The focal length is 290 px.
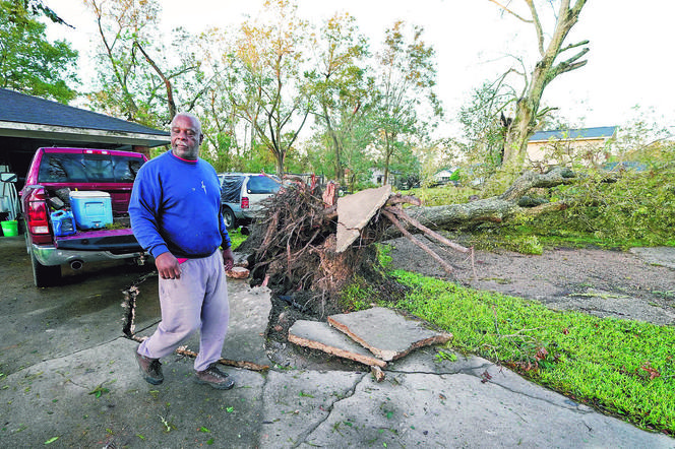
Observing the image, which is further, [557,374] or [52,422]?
[557,374]

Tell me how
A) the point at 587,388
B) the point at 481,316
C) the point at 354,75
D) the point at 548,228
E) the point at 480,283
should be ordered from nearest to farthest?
the point at 587,388 < the point at 481,316 < the point at 480,283 < the point at 548,228 < the point at 354,75

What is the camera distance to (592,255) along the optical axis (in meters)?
6.23

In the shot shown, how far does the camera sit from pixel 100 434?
5.50ft

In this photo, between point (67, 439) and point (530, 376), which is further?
point (530, 376)

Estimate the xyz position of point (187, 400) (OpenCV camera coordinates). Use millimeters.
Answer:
(-999, 1175, 1961)

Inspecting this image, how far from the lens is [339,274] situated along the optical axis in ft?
11.9

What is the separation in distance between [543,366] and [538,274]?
10.3ft

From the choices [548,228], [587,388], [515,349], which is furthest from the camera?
[548,228]

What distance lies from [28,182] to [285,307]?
3.93 m

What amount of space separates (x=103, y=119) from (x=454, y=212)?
1061cm

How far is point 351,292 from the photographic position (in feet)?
12.0

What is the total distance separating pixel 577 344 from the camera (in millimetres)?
2727

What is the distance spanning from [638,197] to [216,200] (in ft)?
26.8

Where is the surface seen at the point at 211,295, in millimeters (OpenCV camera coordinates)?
(-904, 508, 2119)

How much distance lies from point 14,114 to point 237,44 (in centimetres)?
1555

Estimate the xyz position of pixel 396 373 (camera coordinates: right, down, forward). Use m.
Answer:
(0.46, 1.16, 2.29)

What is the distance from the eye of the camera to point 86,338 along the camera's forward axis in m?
2.73

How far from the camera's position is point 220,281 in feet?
7.07

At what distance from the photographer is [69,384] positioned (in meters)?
2.09

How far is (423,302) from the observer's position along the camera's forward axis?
12.0ft

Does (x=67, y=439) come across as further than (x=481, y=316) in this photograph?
No

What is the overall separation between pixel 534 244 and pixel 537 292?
2522 mm
